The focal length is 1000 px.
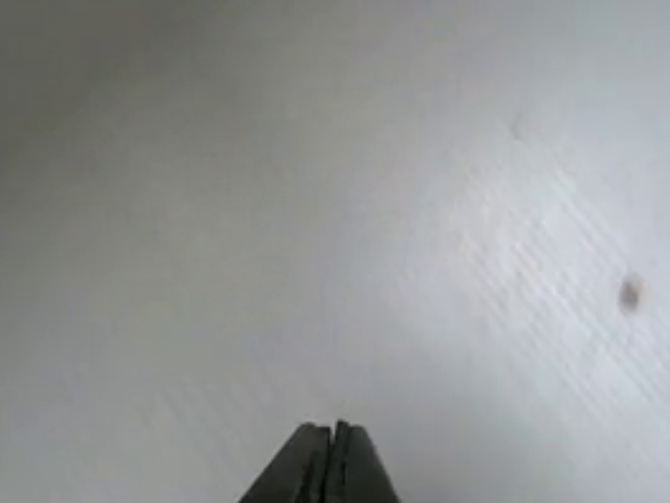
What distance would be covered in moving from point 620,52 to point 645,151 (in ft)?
0.09

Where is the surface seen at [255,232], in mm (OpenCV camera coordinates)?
(-22, -5, 284)

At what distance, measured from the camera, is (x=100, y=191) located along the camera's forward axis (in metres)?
0.29

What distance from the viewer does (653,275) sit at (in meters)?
0.26

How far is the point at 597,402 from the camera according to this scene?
260mm

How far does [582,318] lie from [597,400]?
2.2 centimetres

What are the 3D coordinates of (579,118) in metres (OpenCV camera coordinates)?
(0.066, -0.036, 0.271)

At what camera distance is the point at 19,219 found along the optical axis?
29.7 centimetres

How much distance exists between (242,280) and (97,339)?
0.05 metres

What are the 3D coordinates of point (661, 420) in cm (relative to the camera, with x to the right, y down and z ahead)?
(8.6, 4.5, 25.6)

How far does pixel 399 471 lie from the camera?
0.27m

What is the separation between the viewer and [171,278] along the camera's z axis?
0.29 metres

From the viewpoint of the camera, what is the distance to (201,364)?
0.28 metres

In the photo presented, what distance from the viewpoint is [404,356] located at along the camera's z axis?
27.1 cm

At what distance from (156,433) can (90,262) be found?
0.174ft

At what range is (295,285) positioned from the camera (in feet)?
0.92

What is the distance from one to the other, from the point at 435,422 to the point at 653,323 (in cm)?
6.4

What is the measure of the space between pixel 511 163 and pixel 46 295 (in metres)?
0.14
